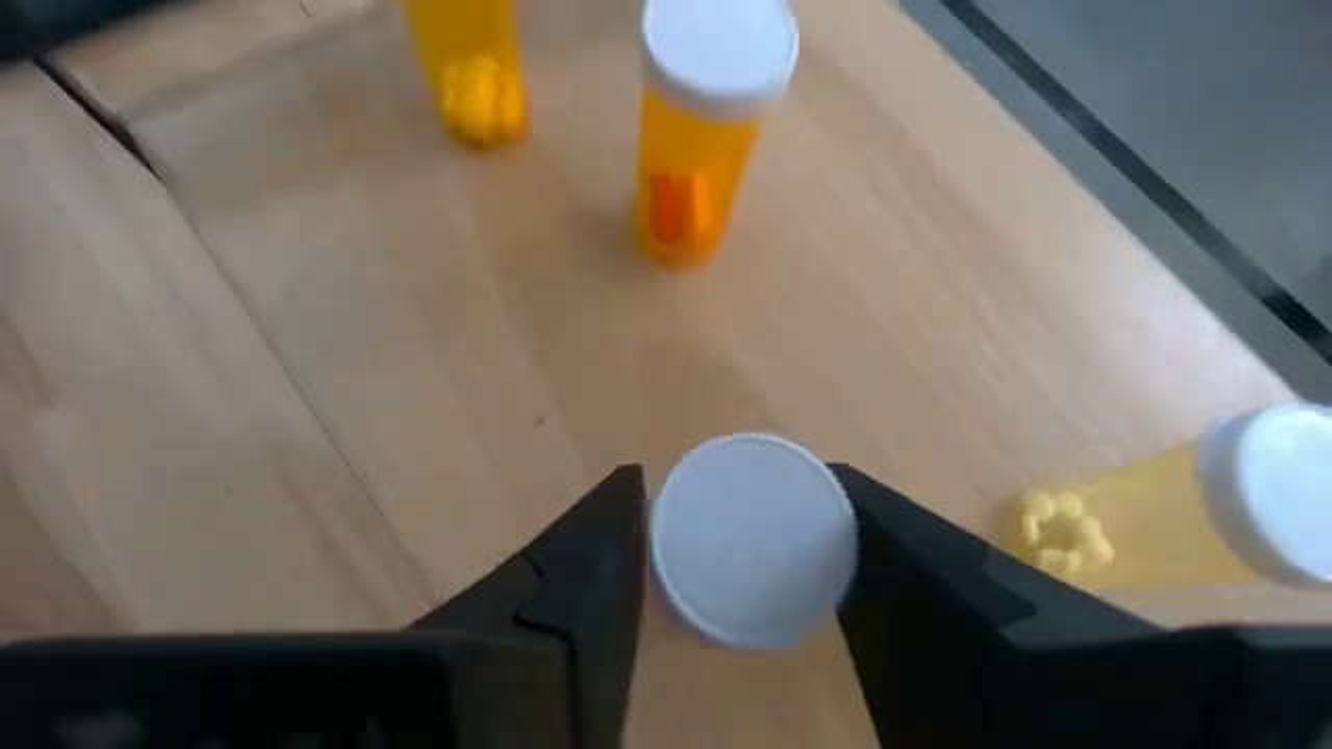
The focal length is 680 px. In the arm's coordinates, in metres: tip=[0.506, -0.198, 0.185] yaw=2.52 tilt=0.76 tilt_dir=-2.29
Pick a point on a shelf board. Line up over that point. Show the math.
Shelf board: at (313, 375)
Spot straight below the gripper: (744, 489)
Offset right in the picture ~ -0.087 m
Offset up in the picture ~ 0.032 m
Picture right, in the arm's axes = (cos(yaw), sin(yaw)) = (cos(2.52), sin(2.52)) = (-0.813, 0.582)
Picture up, in the arm's axes = (-sin(yaw), cos(yaw)) = (-0.582, -0.813)
Move = offset right * picture right + offset up * picture up = -0.087 * (-0.813, 0.582) + 0.032 * (-0.582, -0.813) = (0.052, -0.077) m
Target = tip + move = (0.506, -0.198) + (0.052, -0.077) = (0.558, -0.275) m
Distance to move = sqrt(0.052**2 + (-0.077)**2) = 0.093 m
Lined up before the move (within 0.02 m)? 0.093 >= 0.02, so no
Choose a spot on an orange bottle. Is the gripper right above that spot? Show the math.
Orange bottle: at (710, 125)
Spot straight below the gripper: (744, 489)
Offset right in the picture ~ -0.006 m
Offset up in the picture ~ 0.061 m
Picture right, in the arm's axes = (cos(yaw), sin(yaw)) = (cos(2.52), sin(2.52)) = (-0.813, 0.582)
Picture up, in the arm's axes = (-sin(yaw), cos(yaw)) = (-0.582, -0.813)
Move = offset right * picture right + offset up * picture up = -0.006 * (-0.813, 0.582) + 0.061 * (-0.582, -0.813) = (-0.031, -0.053) m
Target = tip + move = (0.506, -0.198) + (-0.031, -0.053) = (0.475, -0.251) m
Distance to move = sqrt((-0.031)**2 + (-0.053)**2) = 0.061 m
Lined up (within 0.02 m)? 0.061 >= 0.02, so no
